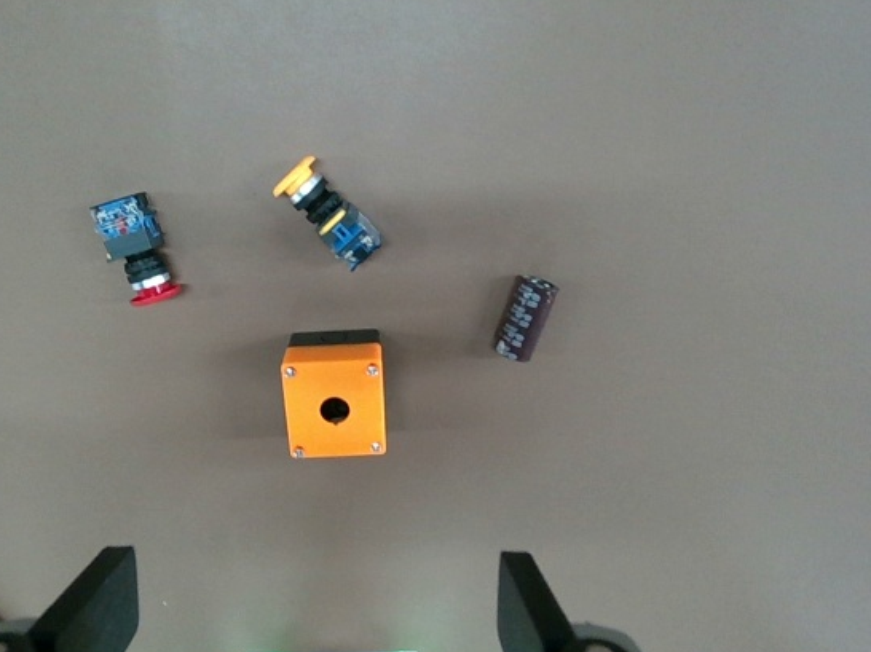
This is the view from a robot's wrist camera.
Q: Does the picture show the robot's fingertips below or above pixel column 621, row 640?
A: Above.
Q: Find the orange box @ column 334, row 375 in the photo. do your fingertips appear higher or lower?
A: Lower.
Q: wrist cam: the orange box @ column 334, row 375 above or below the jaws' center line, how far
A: Up 4 mm.
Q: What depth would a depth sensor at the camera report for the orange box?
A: About 440 mm.
